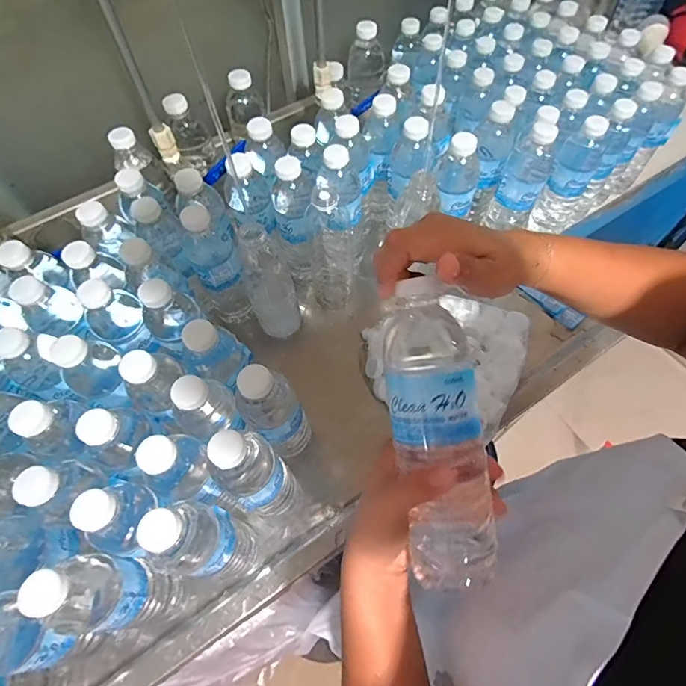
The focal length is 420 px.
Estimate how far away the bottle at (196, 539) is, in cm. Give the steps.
Edge pixels: (135, 538), (255, 540)
Actual size ≈ 11.7 cm
Size in the image = √((255 - 135)² + (540 - 538)²) = 120 px
Depth = focal length · actual size / size in the image = 420 · 11.7 / 120 = 41.0 cm
